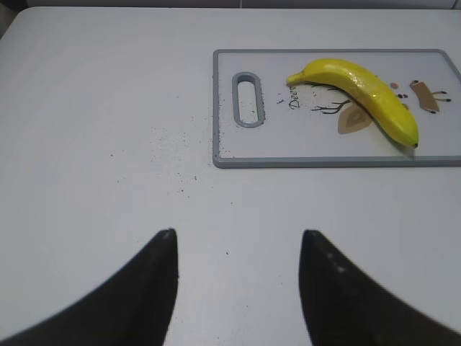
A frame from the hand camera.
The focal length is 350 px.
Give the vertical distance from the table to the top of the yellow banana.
3.6 cm.
